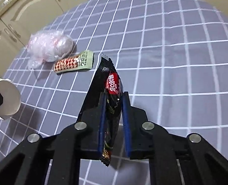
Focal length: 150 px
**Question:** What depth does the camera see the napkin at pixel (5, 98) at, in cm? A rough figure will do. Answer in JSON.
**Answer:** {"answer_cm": 18}

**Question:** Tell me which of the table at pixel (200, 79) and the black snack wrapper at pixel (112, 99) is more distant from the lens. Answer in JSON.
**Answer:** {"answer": "table"}

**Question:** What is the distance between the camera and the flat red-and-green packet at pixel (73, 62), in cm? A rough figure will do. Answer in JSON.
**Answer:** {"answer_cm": 24}

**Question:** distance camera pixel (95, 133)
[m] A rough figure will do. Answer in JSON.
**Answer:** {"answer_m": 0.09}

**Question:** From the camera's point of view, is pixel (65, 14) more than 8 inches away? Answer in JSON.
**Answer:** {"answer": true}

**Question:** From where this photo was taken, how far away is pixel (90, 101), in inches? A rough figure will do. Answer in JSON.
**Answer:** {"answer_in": 5}

